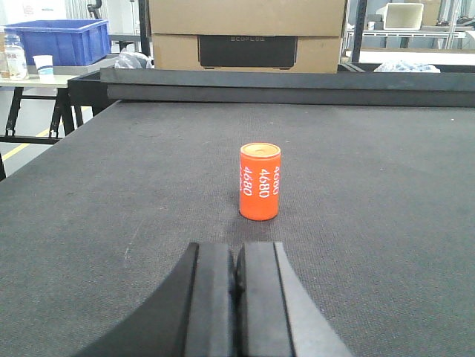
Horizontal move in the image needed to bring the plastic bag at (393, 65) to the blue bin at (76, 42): left.
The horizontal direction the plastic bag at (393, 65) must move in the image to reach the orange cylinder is left.
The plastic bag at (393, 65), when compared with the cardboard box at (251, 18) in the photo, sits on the right.
